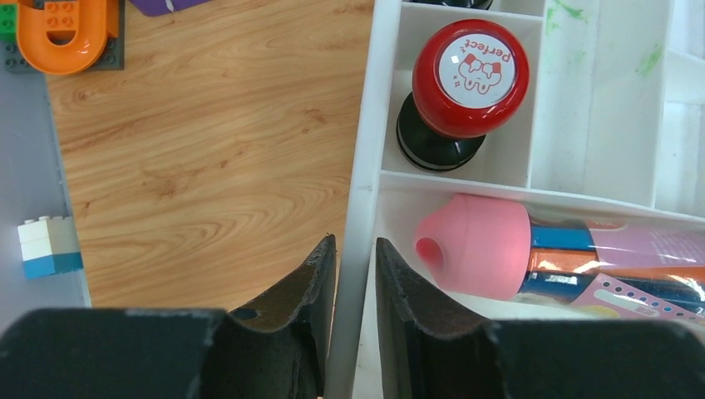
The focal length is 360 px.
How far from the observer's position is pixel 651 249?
5.30 inches

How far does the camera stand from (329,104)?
39.1 centimetres

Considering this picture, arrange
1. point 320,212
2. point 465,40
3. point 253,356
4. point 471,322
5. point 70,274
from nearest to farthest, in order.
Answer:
point 253,356 < point 471,322 < point 465,40 < point 320,212 < point 70,274

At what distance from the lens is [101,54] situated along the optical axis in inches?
15.52

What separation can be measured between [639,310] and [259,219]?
33.0cm

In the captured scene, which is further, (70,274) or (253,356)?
(70,274)

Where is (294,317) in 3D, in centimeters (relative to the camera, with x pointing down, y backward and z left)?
(2.3, -7.1, 1.3)

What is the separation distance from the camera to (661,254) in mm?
134

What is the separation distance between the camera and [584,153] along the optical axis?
17.6 centimetres

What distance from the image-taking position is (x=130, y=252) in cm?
38.9

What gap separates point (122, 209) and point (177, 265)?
0.09 metres

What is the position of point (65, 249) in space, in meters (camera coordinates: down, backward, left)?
(0.052, -0.390, 0.323)

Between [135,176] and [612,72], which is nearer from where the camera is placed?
[612,72]

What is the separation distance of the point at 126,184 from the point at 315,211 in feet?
0.70

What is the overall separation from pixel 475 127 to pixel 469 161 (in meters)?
0.06

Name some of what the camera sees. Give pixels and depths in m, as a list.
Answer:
- red stamp (470,75): 0.105 m
- pink cap (474,246): 0.135 m

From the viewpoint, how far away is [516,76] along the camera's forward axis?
4.15 inches

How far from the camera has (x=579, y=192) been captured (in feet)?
0.57
